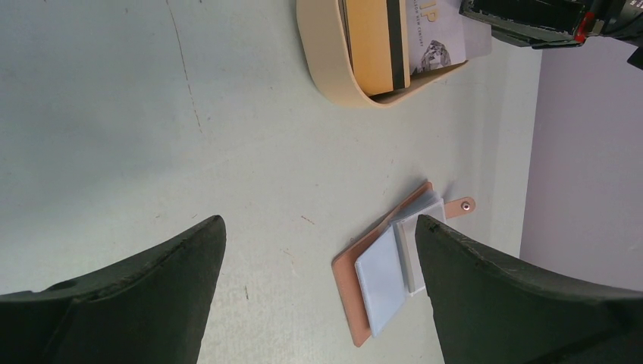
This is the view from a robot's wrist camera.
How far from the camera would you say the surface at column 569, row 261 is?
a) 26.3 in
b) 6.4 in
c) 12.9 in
a)
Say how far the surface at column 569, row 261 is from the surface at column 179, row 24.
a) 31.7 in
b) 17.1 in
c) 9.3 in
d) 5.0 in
a)
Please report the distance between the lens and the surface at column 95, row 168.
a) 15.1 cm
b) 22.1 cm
a)
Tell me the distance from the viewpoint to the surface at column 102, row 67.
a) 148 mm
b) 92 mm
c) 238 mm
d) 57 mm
a)
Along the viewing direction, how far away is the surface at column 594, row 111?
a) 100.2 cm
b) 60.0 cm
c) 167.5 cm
b)
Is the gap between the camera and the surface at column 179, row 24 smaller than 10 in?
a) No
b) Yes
b)
